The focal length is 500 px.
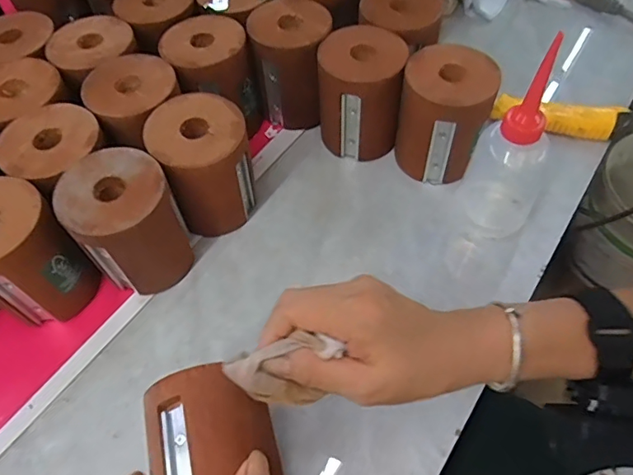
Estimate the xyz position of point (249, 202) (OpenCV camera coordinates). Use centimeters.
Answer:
(-6.2, -3.3, 46.5)

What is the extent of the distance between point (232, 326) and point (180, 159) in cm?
14.1

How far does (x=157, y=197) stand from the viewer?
357 millimetres

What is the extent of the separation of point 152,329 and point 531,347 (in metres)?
0.29

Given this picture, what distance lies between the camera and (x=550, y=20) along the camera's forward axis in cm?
64.0

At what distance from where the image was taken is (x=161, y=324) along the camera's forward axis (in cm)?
41.8

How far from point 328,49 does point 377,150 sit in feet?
0.35

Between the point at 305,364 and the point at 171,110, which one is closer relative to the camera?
the point at 305,364

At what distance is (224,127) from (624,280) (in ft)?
3.72

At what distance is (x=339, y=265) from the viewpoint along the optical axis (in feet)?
1.44

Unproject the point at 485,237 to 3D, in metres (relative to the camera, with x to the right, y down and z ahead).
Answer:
(0.151, 0.000, 0.448)

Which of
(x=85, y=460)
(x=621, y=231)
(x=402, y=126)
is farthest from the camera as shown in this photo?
(x=621, y=231)

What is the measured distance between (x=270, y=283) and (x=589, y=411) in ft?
0.83

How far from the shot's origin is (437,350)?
269mm

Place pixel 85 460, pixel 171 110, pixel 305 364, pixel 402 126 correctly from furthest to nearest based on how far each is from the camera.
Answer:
pixel 402 126
pixel 171 110
pixel 85 460
pixel 305 364

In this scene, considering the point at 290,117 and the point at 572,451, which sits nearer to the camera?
the point at 572,451

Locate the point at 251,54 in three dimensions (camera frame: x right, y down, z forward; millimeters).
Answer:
(-61, -171, 468)

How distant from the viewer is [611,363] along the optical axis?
27.5 centimetres

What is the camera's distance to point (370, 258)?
44.5 centimetres

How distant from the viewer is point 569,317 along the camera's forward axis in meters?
0.29

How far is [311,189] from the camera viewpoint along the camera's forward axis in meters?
0.49

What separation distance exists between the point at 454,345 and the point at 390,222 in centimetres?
21.1

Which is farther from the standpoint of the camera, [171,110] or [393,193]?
[393,193]
